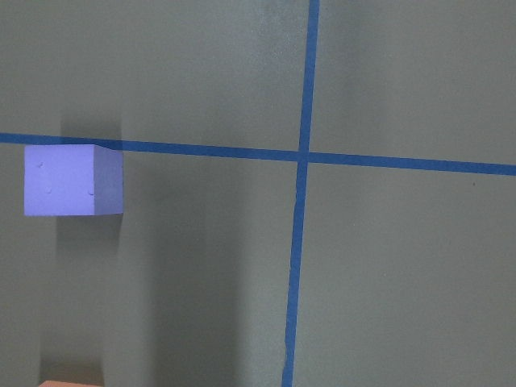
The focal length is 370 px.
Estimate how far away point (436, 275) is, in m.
0.36
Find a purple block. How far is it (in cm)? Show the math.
Location: (73, 180)
Edge pixels: (73, 144), (73, 215)
Span in the image = 215 - 144 = 71 px
True span ≈ 6.0 cm
Distance = focal length × true span / span in the image = 370 × 6.0 / 71 = 31.3 cm
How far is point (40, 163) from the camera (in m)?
0.32
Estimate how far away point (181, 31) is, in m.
0.37
